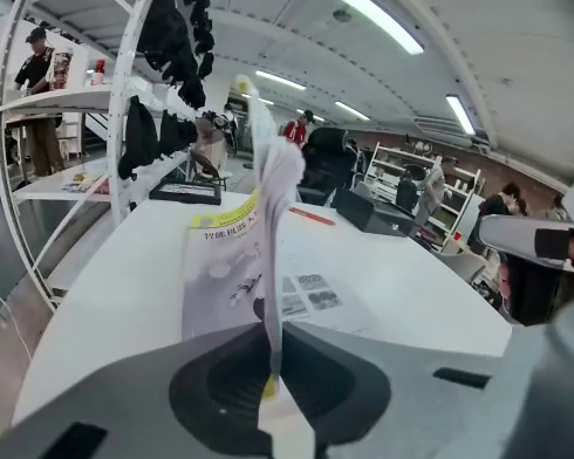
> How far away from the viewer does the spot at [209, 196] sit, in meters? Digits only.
0.359
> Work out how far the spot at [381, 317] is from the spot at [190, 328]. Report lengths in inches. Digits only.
7.8
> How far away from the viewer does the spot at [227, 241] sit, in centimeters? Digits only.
22.0
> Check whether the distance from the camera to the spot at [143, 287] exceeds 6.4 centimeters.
yes
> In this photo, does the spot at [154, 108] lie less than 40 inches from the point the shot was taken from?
yes
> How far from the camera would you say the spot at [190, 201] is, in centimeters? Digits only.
33.5
